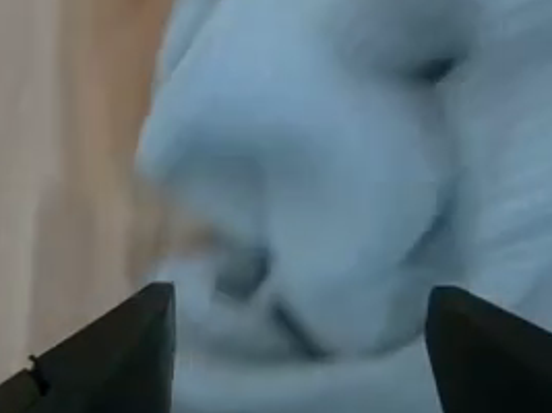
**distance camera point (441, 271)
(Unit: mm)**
210mm

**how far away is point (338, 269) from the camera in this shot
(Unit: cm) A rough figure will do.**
20cm

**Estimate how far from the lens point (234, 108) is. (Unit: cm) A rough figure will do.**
17cm

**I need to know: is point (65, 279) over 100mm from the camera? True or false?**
true

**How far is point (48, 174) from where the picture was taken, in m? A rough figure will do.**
0.21m

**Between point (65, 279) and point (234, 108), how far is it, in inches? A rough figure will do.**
4in

